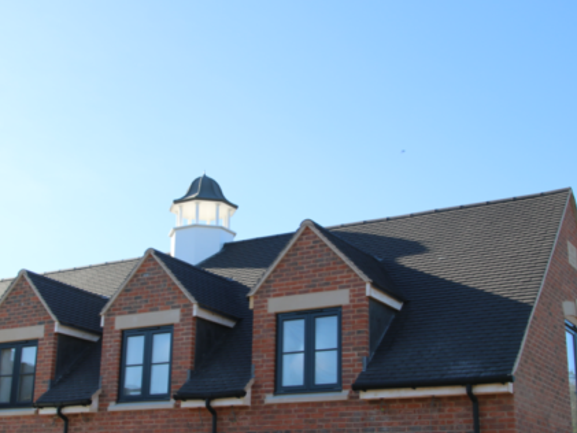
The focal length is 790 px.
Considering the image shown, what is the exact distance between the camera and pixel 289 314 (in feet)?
51.6

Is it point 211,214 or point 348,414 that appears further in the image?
point 211,214

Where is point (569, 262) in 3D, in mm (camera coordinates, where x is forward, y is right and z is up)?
(17579, 6087, -1006)

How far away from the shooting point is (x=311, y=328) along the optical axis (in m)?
15.4

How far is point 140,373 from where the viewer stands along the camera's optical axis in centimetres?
1703

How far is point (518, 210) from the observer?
18334 mm

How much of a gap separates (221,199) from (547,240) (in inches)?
442

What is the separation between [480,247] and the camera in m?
17.4

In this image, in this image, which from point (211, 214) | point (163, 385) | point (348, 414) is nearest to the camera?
point (348, 414)

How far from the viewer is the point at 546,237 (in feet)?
54.7

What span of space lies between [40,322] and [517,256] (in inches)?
439

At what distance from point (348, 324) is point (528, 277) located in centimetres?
361

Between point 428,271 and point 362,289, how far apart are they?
265 cm

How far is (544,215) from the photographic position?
1762cm

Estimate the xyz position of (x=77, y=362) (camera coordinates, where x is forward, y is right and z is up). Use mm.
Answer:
(18972, -5173, -3581)

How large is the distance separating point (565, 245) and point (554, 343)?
9.01 feet

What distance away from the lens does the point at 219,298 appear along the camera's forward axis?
18201 millimetres

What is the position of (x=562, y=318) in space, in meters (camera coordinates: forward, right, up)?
(16.46, 5.58, -2.09)

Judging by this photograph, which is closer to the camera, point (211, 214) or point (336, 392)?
point (336, 392)

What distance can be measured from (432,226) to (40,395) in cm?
1011

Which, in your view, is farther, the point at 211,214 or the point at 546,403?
the point at 211,214

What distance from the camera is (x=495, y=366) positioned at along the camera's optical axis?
13010 mm

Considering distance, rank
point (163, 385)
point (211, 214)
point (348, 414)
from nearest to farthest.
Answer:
1. point (348, 414)
2. point (163, 385)
3. point (211, 214)
